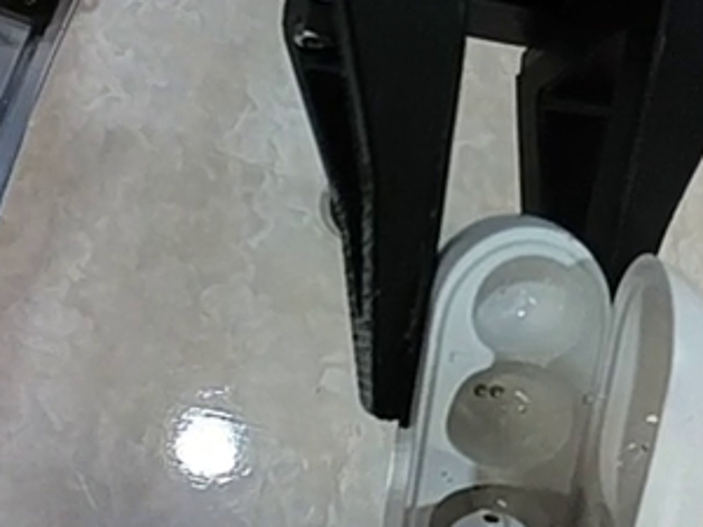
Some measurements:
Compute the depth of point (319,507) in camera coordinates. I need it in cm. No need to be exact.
43 cm
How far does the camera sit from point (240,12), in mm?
457 mm
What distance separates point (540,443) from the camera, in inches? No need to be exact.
4 in
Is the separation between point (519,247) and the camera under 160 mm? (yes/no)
yes
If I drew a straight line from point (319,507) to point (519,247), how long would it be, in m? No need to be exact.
0.36 m
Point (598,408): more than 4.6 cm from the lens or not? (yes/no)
yes
